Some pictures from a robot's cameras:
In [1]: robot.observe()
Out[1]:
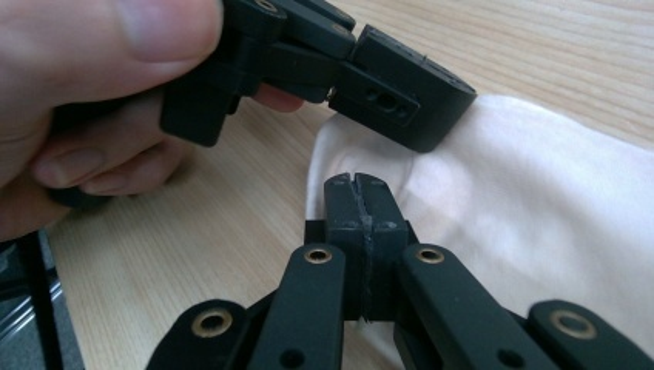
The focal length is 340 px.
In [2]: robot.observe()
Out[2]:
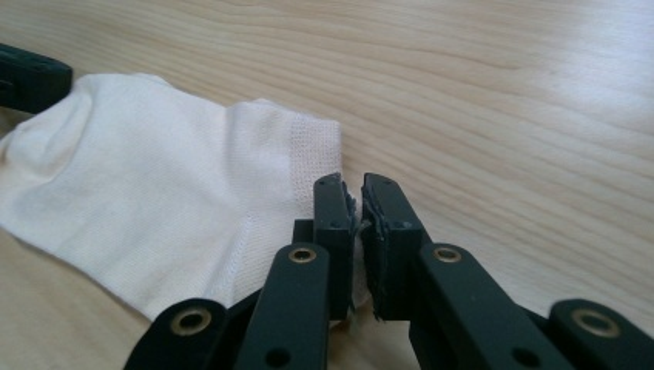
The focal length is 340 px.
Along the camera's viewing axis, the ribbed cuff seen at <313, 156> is 4 inches out.
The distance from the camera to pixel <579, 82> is 5 inches.
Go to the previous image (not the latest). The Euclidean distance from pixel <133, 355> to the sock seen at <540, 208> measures 6 inches.
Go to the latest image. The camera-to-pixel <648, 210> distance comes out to 4 inches.
